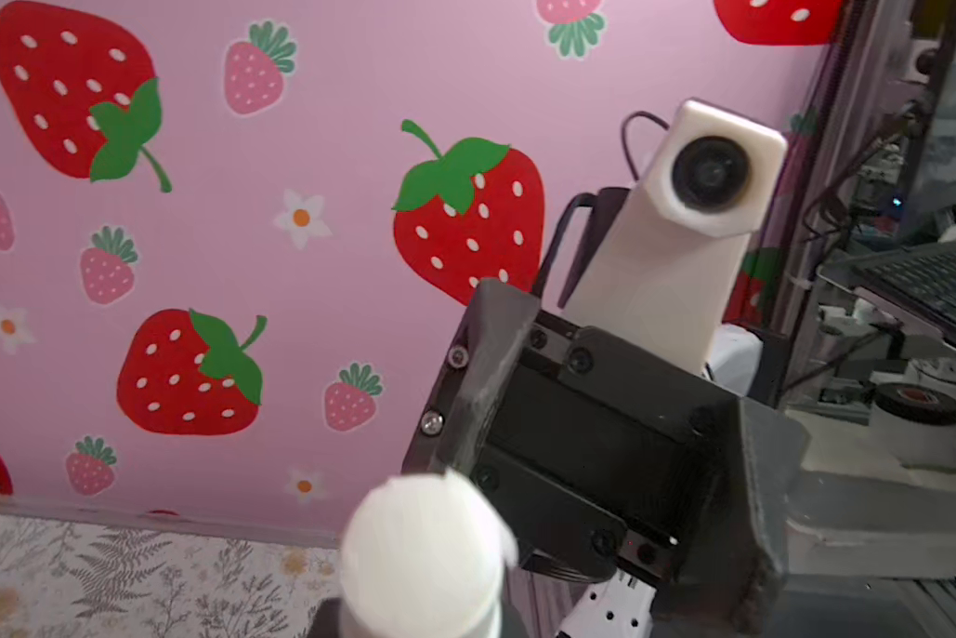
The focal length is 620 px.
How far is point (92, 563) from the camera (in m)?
0.701
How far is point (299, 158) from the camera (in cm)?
65.7
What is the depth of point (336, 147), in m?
0.652
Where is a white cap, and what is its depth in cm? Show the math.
Location: (397, 625)
Edges: (340, 589), (501, 589)
Size in the image = 501 − 340 = 161 px
Actual size ≈ 1.6 cm
Distance from the camera = focal length × actual size ÷ size in the image = 620 × 1.6 ÷ 161 = 6.2 cm
